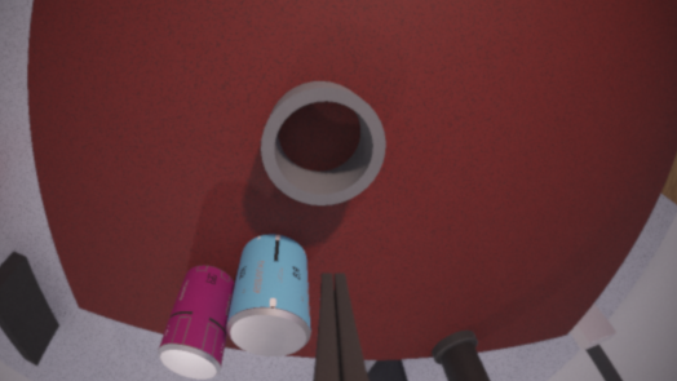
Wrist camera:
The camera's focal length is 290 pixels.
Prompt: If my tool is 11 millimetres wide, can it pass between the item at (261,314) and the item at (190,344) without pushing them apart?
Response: Yep

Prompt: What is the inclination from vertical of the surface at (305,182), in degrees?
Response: 0

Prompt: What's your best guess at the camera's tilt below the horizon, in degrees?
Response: 62

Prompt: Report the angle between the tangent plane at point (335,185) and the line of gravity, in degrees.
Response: 1

